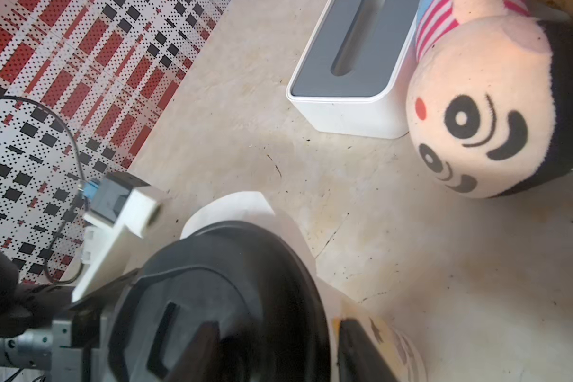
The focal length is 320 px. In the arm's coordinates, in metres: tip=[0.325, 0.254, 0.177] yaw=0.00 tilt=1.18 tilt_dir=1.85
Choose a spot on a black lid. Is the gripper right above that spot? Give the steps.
Black lid: at (230, 277)
Where the gripper would land: (278, 349)
Offset right in the image: about -0.010 m
Offset up in the image: about 0.018 m
Image right, in the arm's axes = (cos(yaw), sin(yaw)) = (cos(0.00), sin(0.00)) = (1.000, 0.000)
Image up, in the arm's axes = (-sin(yaw), cos(yaw)) = (0.000, 1.000)
Move = offset right * image right + offset up * image up = -0.010 * (1.000, 0.000) + 0.018 * (0.000, 1.000) = (-0.010, 0.018) m
New position = tip + move = (0.325, 0.254) + (-0.010, 0.018) = (0.315, 0.272) m
Length of the move = sqrt((-0.010)^2 + 0.018^2) = 0.021 m
Lined up (within 0.02 m)? 0.021 >= 0.02, so no
